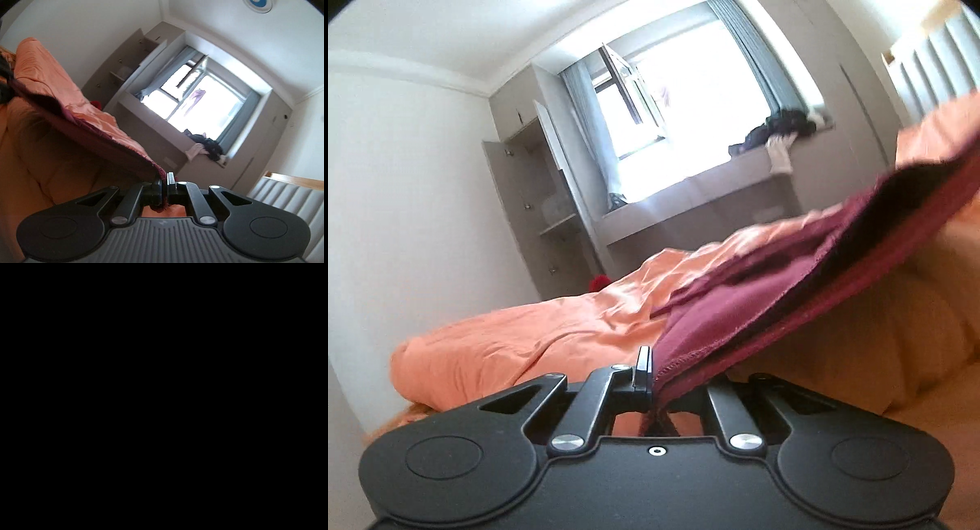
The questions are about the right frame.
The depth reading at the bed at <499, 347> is forty-seven centimetres.
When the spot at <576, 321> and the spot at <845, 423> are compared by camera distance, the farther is the spot at <576, 321>.
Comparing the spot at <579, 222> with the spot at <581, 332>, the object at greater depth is the spot at <579, 222>.
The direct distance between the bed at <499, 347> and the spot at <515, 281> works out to one hundred seventy-one centimetres.
